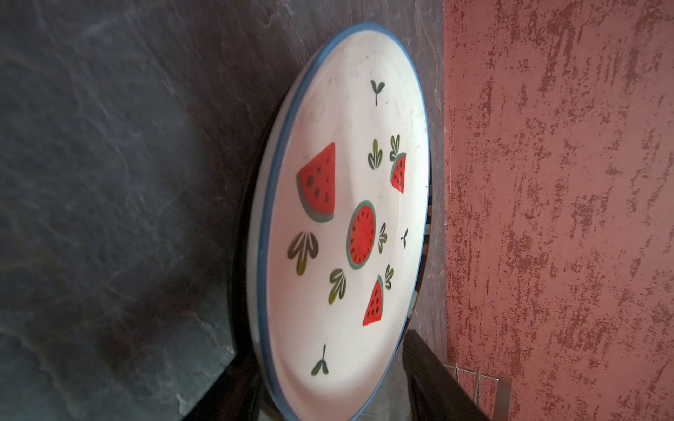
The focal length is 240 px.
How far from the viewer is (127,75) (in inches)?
3.02

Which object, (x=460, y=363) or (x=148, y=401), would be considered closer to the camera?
(x=148, y=401)

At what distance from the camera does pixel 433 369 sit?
0.072 metres

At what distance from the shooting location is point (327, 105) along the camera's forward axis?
0.370 feet

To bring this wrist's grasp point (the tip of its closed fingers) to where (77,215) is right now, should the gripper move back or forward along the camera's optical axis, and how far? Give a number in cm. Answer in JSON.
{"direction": "back", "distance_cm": 2.3}

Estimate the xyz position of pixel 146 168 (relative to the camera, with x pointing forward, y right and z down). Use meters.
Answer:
(0.083, -0.066, -0.013)

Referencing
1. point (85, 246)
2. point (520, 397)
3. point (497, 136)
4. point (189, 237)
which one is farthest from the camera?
point (520, 397)

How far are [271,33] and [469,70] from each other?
1.054ft

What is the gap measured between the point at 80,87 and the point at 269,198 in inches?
2.44

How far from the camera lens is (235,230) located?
0.362 feet

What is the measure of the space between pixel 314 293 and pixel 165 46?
11.5 cm

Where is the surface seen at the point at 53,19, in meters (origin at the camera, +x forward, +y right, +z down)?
(0.064, -0.076, -0.048)

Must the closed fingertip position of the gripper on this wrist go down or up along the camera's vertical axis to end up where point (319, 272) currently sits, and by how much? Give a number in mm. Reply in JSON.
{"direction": "up", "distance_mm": 19}

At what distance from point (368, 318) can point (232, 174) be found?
13.6cm

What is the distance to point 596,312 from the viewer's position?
1.145 ft

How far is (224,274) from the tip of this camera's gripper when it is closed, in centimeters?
5.6

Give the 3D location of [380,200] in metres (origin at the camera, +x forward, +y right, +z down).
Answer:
(0.177, 0.034, -0.006)

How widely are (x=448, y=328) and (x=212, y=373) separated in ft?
1.864

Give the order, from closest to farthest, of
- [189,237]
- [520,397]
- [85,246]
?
1. [85,246]
2. [189,237]
3. [520,397]

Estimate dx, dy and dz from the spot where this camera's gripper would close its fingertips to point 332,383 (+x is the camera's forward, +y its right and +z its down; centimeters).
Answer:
(4.3, 0.0, 4.3)

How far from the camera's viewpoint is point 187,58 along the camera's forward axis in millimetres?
89

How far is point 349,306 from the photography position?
0.157m

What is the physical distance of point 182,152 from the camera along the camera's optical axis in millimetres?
91

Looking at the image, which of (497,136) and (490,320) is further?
(490,320)

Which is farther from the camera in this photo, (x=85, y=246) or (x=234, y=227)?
(x=234, y=227)

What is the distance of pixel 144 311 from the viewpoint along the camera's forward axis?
0.087 meters

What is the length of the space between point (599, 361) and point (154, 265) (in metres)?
0.601
